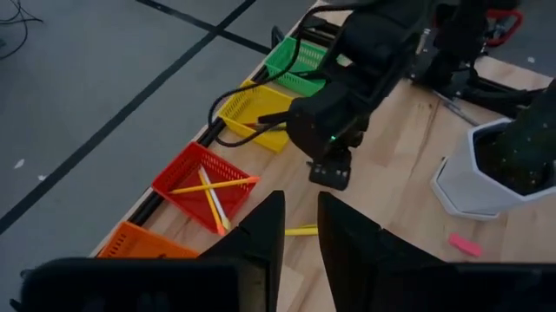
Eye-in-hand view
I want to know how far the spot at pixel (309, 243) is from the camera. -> 49.3 cm
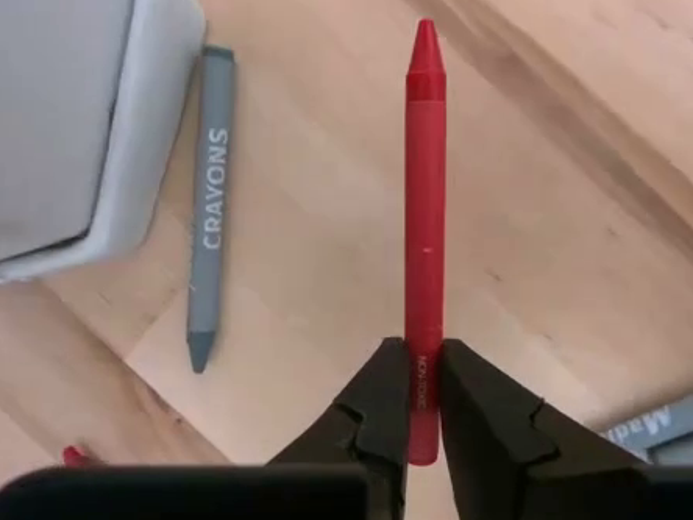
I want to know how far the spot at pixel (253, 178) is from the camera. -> 13.5 cm
